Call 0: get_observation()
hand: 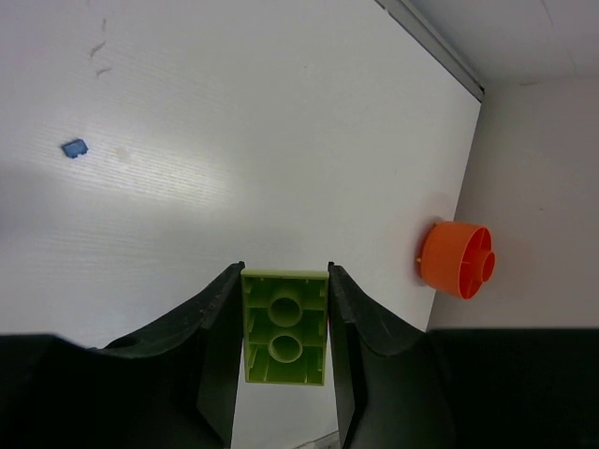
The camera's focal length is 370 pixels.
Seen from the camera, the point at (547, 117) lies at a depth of 783mm.
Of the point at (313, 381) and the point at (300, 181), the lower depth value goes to the point at (313, 381).
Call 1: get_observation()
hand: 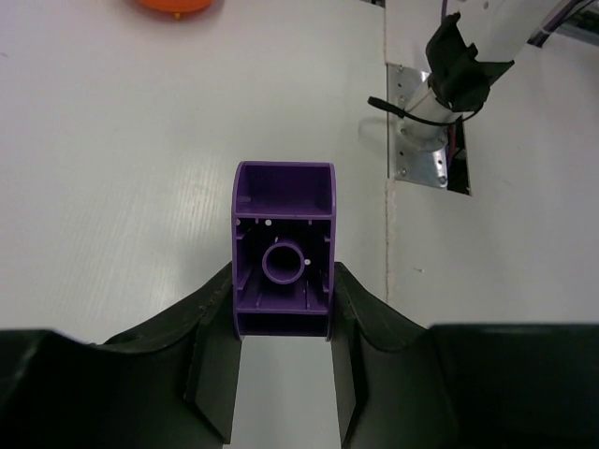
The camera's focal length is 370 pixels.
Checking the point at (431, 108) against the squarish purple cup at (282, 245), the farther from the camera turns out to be the point at (431, 108).
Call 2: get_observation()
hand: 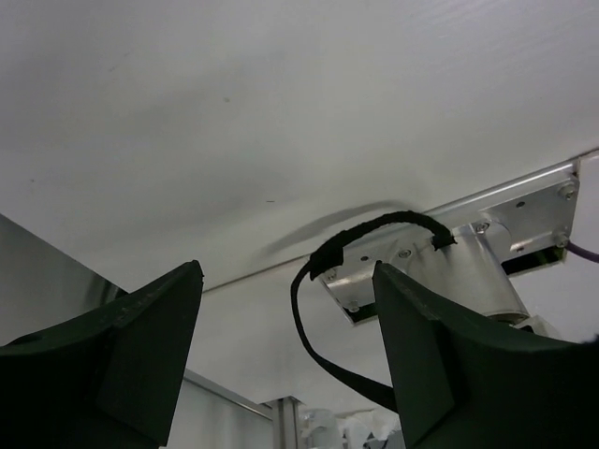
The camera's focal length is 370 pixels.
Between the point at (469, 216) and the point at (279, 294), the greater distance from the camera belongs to the point at (279, 294).
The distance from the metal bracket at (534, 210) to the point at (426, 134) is 104mm.
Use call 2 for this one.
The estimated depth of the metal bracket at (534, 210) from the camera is 255mm.
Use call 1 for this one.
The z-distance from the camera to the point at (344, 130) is 507mm.
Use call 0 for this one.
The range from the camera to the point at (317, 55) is 465mm.
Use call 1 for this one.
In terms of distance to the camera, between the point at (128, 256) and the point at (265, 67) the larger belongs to the point at (265, 67).
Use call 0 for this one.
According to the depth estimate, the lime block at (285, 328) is 142mm from the camera.
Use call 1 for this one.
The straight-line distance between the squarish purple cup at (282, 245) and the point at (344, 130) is 420mm.
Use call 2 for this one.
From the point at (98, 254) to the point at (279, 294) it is 145mm.
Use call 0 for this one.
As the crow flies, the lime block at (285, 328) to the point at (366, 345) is 81mm.
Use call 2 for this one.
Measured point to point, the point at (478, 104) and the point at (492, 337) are 176mm apart.
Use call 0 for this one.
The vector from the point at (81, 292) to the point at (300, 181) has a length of 280mm.
